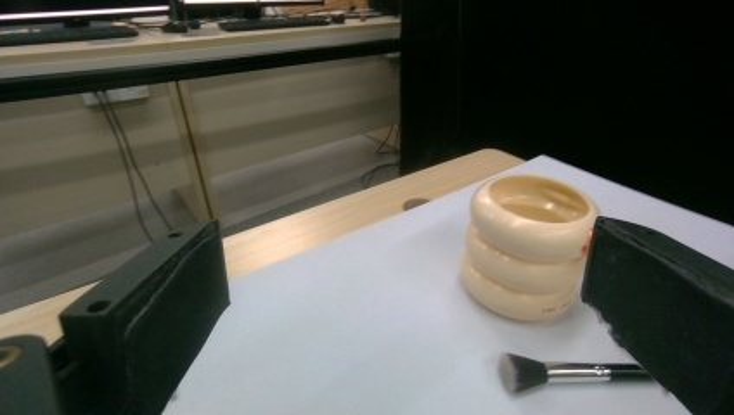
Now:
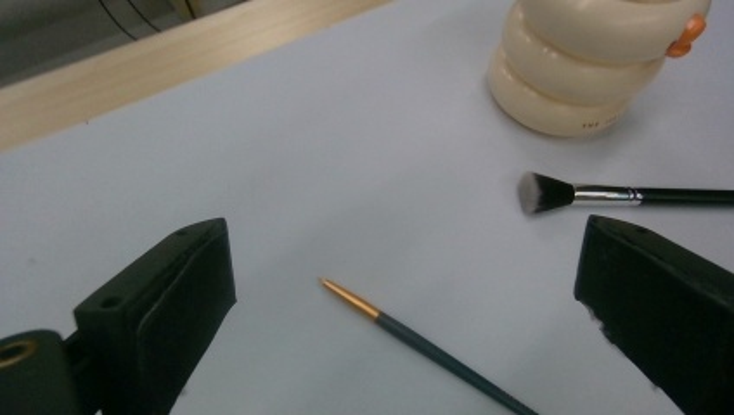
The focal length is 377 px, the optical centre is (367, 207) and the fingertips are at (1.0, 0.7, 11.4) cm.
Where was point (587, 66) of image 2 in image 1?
[532, 265]
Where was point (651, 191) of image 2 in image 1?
[616, 367]
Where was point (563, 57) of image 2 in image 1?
[512, 259]
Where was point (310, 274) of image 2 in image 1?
out of view
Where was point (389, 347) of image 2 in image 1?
out of view
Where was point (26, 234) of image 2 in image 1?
out of view
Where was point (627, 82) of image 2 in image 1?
[566, 274]
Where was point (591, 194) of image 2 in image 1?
[563, 372]
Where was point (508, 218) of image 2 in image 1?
[493, 397]
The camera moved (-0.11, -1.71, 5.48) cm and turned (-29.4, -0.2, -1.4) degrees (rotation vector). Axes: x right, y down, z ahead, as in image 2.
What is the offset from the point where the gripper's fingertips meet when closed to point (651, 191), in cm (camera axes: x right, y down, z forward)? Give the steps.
In image 1: (616, 367)
Lens distortion: small
Without the rotation = (616, 367) rotated by (29.4, 0.2, 1.4) degrees = (597, 170)
Disparity in x = 597 − 651 = -54 px
Pixels from centre = 597 − 367 = 230 px
Depth = (focal length × move right − pixels from centre × move ahead) / disparity = (377 × (-0.11) − 230 × 5.48) / (-54) = (-41.47 − 1260.4) / (-54) = -1301.87 / (-54) = 24.1 cm
Right of the camera ≈ 18.4 cm
Down from the camera ≈ -1.1 cm
From the fingertips = (right, down, depth) − fingertips = (18.4, -1.1, 24.1) − (1.0, 0.7, 11.4) = (17.4, -1.8, 12.7) cm
Would the fingertips close on that exact spot? no
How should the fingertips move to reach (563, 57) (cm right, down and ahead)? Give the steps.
In image 1: (512, 259)
Lens distortion: small
Without the rotation = (512, 259) rotated by (29.4, 0.2, 1.4) degrees = (524, 62)
Disparity in x = 524 − 563 = -39 px
Pixels from centre = 524 − 367 = 157 px
Depth = (focal length × move right − pixels from centre × move ahead) / disparity = (377 × (-0.11) − 157 × 5.48) / (-39) = (-41.47 − 860.36) / (-39) = -901.83 / (-39) = 23.1 cm
Right of the camera ≈ 12.2 cm
Down from the camera ≈ -9.3 cm
From the fingertips = (right, down, depth) − fingertips = (12.2, -9.3, 23.1) − (1.0, 0.7, 11.4) = (11.2, -10.0, 11.7) cm
Would the fingertips close on that exact spot? no
